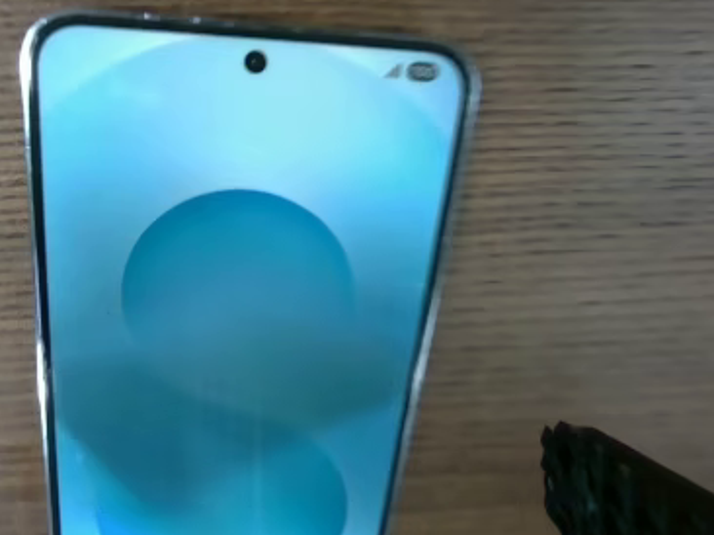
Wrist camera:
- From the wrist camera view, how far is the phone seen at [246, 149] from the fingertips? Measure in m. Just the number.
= 0.05
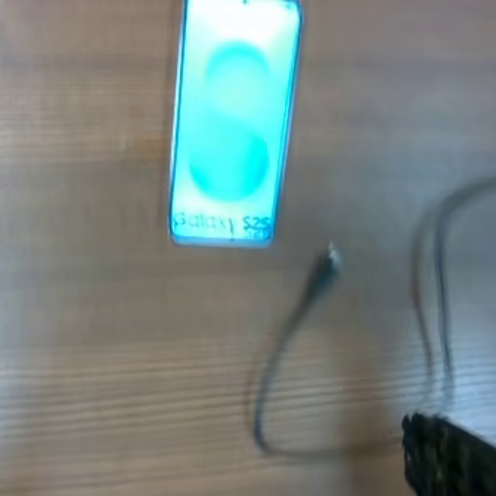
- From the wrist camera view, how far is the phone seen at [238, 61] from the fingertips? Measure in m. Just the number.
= 0.25
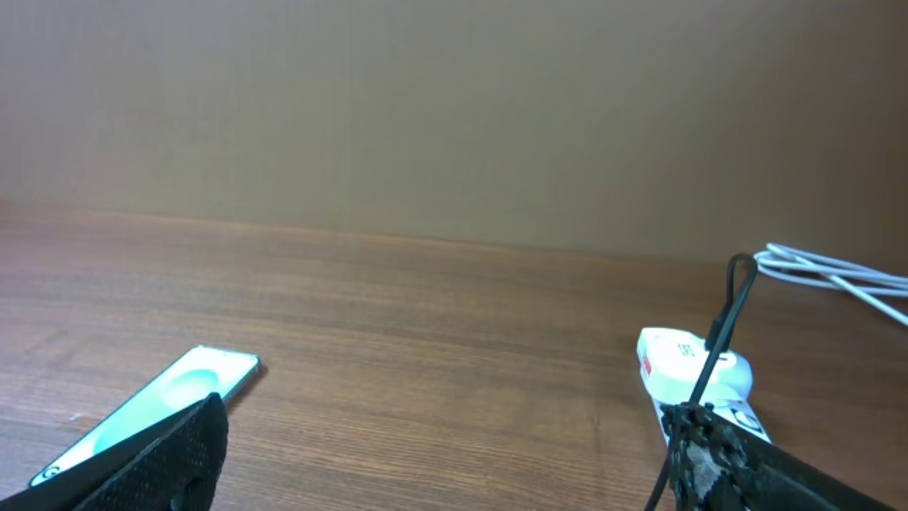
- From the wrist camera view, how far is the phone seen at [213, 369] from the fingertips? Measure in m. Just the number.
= 0.34
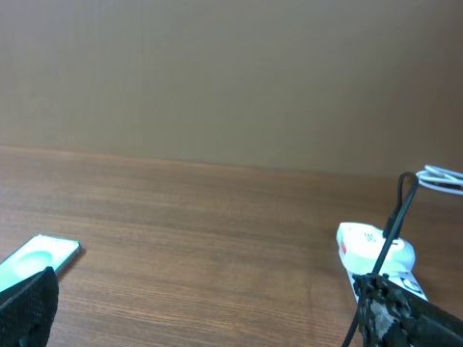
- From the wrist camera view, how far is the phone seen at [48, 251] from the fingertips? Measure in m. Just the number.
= 0.34
